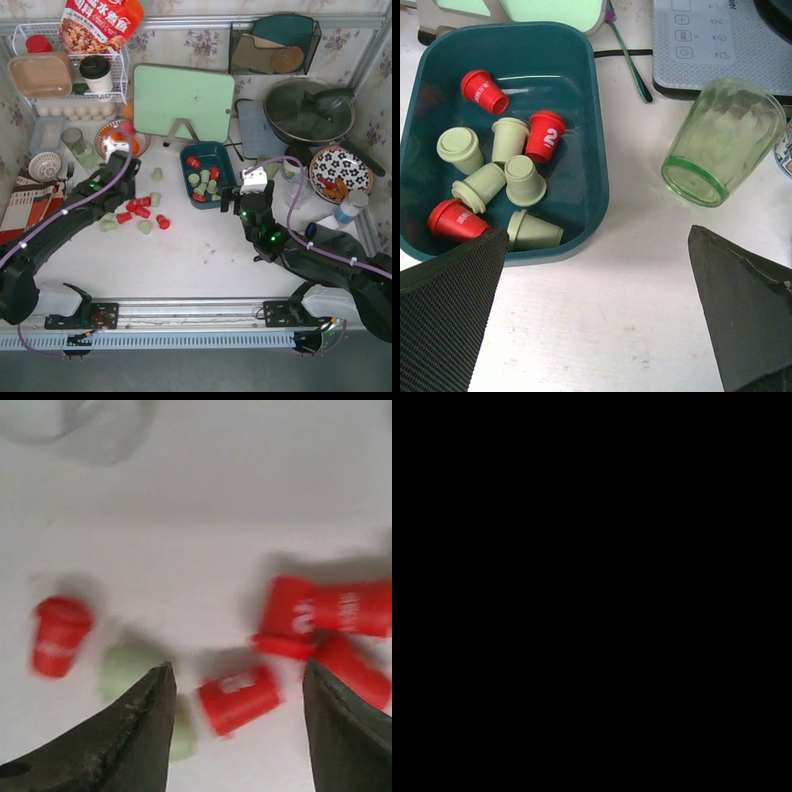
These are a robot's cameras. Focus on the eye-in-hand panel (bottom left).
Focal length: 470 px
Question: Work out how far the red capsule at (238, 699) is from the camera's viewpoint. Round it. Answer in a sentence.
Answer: The estimated depth of the red capsule at (238, 699) from the camera is 0.25 m.

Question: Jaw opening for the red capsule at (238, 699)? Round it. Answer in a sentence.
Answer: For the red capsule at (238, 699), the width is 0.03 m.

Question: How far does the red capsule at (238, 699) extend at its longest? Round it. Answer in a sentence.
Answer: The physical length of the red capsule at (238, 699) comes to roughly 0.04 m.

